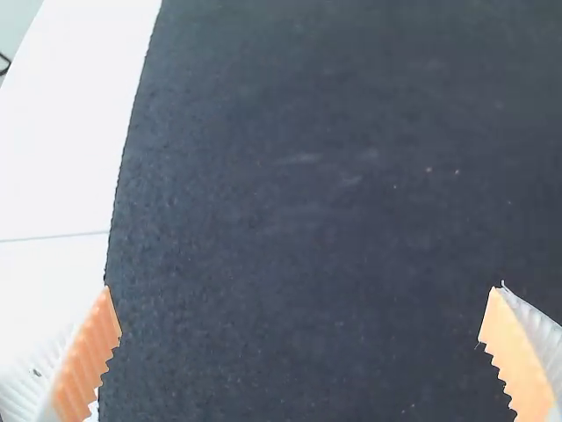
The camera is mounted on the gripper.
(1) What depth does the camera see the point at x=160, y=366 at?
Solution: The depth is 0.351 m.
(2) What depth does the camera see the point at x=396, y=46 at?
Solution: The depth is 0.490 m.
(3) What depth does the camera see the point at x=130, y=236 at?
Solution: The depth is 0.406 m.
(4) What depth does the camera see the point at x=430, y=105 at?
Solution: The depth is 0.448 m.
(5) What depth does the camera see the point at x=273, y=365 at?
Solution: The depth is 0.348 m.
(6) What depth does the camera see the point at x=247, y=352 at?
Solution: The depth is 0.353 m.
